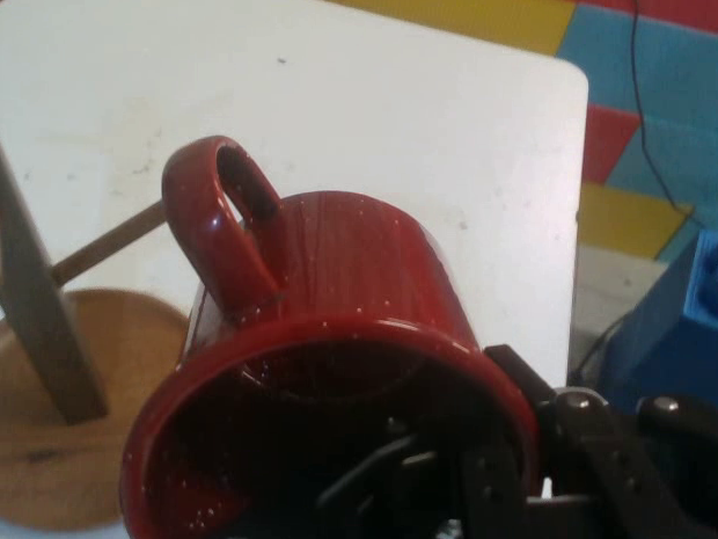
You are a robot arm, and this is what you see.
Need depth of pixel (70, 99) from the camera. A rough figure will do. Answer: around 56cm
Need depth of pixel (95, 282) from the camera. A rough figure will do. Answer: around 47cm
Need depth of pixel (55, 206) from the camera. A rough figure will do. Answer: around 50cm
Need depth of pixel (454, 14) from the camera. A rough figure will do. Answer: around 97cm
